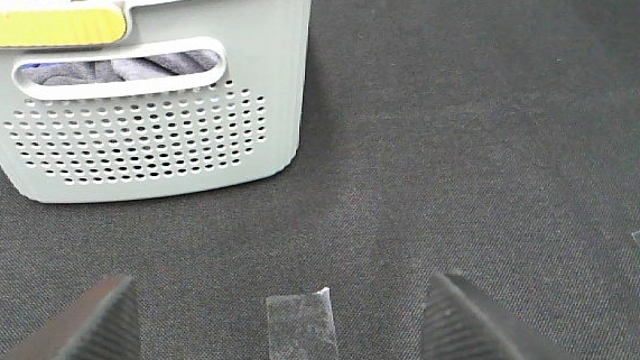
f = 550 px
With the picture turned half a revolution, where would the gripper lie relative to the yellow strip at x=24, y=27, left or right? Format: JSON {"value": "left"}
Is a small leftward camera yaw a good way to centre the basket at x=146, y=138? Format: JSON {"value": "yes"}
